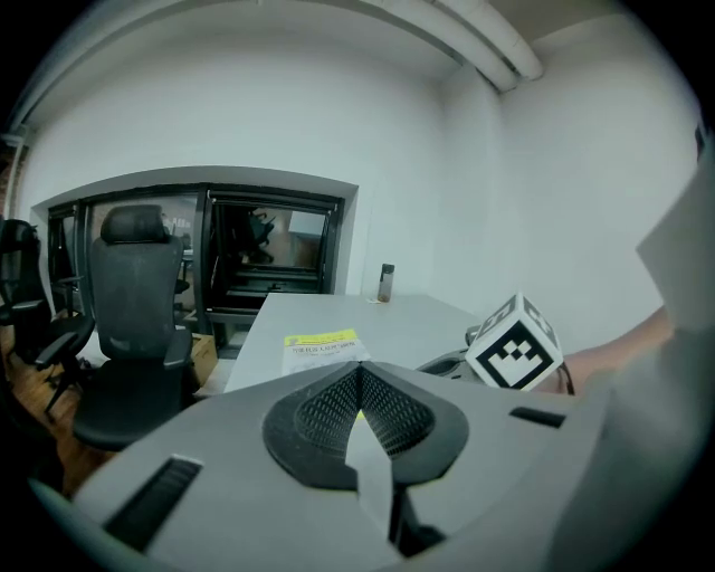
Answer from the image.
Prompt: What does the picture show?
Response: A wide-angle view from a gripper over a grey table in a white-walled room, with black office chairs by a dark-framed window on the left and a person's arm beside a patterned cube on the right.

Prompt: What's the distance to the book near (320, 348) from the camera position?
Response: 393 mm

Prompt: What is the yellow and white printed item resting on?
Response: The grey table

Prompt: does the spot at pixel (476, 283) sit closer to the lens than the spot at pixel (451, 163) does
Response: yes

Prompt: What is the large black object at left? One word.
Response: Chair

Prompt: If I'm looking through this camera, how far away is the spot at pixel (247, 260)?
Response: 1450 mm

